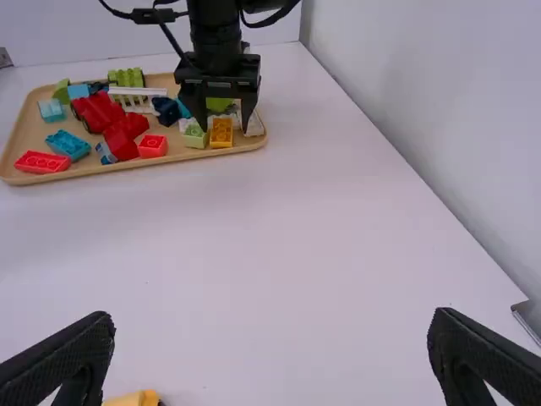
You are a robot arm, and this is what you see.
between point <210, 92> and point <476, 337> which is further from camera My answer is point <210, 92>.
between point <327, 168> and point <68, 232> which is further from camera My answer is point <327, 168>.
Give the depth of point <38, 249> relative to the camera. About 37.4 cm.
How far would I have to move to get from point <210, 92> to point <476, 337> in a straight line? I'd say 39.7 cm.
